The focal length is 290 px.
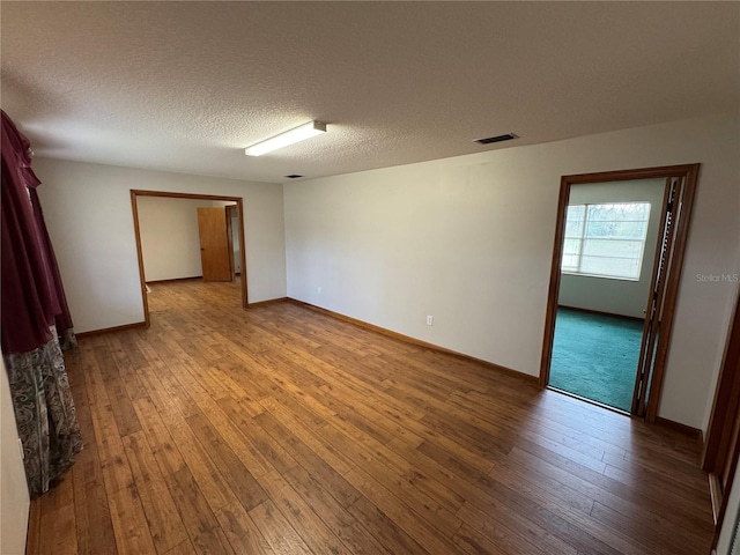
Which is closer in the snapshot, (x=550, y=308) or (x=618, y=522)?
(x=618, y=522)

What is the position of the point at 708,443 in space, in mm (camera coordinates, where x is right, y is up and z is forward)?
(2197, -1078, 1902)

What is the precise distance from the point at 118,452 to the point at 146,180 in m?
3.72

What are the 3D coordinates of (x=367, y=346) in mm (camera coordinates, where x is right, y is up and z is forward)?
(-38, -911, 3877)

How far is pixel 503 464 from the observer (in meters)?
1.95

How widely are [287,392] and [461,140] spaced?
9.25ft

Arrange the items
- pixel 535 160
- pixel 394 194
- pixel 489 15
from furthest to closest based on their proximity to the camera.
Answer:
pixel 394 194
pixel 535 160
pixel 489 15

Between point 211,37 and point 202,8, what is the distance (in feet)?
0.60

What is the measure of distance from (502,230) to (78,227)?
5.24 metres

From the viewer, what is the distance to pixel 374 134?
8.15ft

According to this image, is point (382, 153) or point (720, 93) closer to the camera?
point (720, 93)

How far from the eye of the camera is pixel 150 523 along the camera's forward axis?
1.54 m

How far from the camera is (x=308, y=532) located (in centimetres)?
150

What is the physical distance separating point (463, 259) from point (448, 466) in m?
2.09

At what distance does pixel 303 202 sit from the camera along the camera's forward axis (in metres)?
5.37

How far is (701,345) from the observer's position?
7.04 feet

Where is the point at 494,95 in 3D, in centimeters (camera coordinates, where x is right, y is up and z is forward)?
(72, 106, 170)

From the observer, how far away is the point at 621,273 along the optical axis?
520cm

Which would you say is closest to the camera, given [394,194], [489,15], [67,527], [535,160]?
[489,15]

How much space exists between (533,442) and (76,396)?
3.90m

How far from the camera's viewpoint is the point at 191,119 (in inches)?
84.0

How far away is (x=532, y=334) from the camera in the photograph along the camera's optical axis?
9.57 feet

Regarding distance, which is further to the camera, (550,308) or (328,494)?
(550,308)
